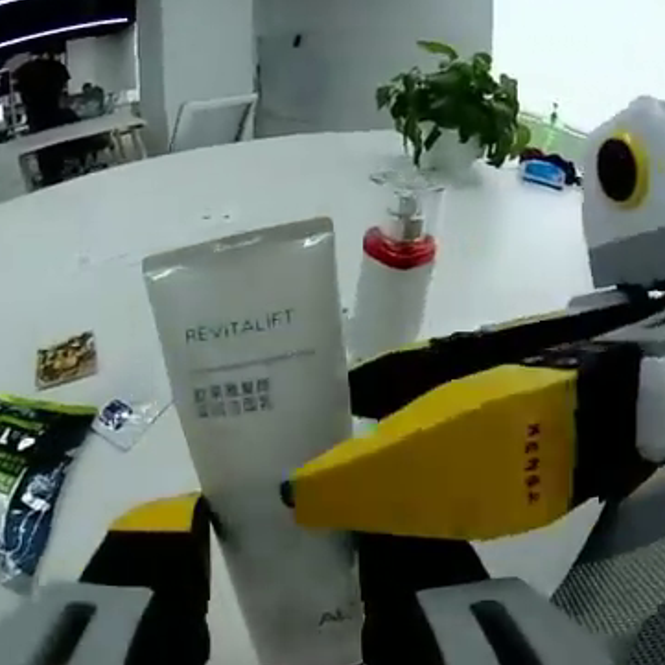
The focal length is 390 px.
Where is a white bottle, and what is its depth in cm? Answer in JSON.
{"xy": [398, 245], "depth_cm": 21.4}
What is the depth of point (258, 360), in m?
0.09
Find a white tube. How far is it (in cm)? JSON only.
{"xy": [247, 303], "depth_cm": 9.1}
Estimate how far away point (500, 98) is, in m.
0.70
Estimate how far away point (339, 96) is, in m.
2.77
